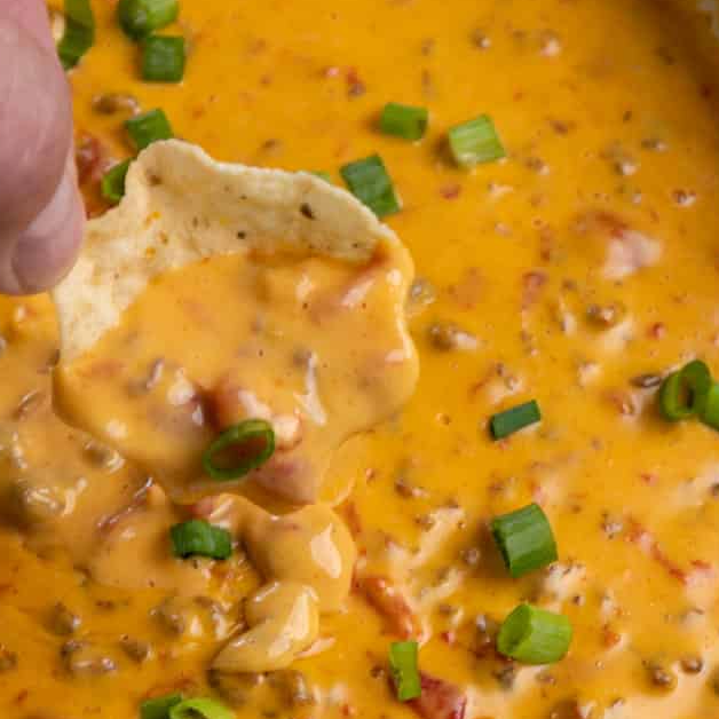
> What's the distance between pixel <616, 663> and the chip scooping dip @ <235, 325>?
Straight line: 3.0 in.
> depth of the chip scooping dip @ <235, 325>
About 18.0 in.
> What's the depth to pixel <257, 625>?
Depth: 17.8 in.
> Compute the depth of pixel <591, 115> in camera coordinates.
I'd estimate 19.8 in.
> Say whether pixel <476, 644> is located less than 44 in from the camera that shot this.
Yes.
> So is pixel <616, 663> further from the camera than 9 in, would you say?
Yes.
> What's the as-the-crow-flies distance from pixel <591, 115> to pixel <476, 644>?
About 3.8 in, straight-line.
